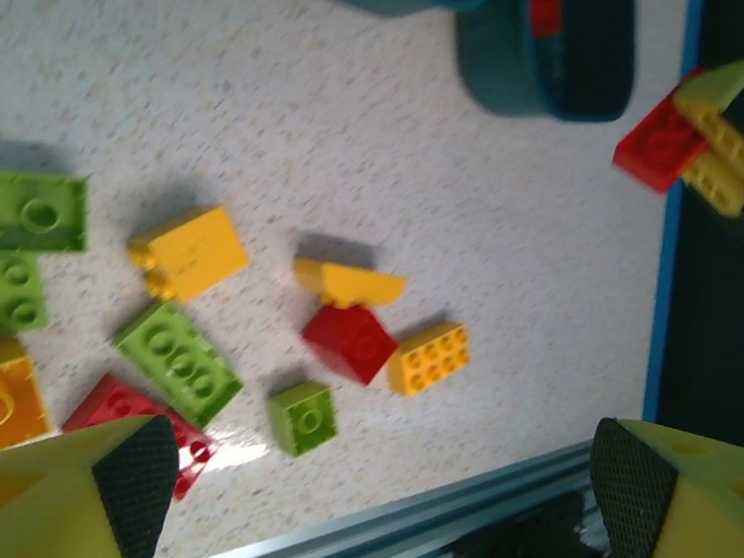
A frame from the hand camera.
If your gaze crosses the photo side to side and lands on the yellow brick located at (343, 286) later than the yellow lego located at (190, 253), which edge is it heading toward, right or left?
Right
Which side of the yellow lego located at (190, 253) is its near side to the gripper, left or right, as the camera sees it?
Right
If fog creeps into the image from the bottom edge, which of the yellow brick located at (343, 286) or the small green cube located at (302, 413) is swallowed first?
The small green cube
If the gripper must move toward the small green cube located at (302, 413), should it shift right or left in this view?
Left
